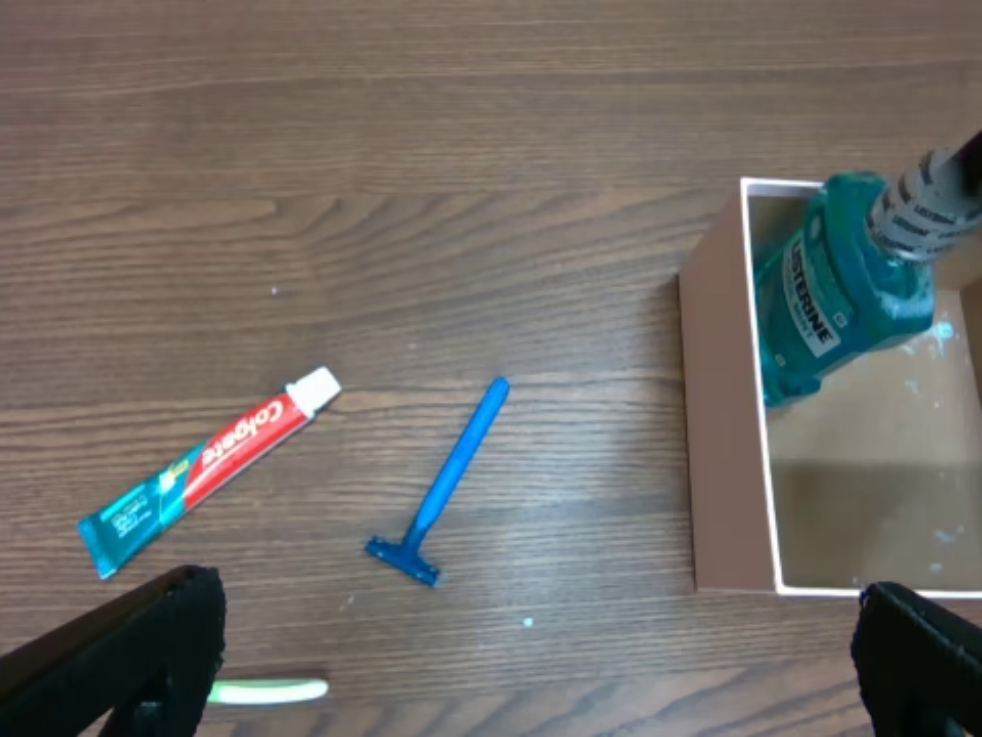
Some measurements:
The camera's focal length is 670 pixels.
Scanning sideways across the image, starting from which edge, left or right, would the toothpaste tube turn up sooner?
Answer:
left
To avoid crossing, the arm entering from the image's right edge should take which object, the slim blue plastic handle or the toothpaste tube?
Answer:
the slim blue plastic handle
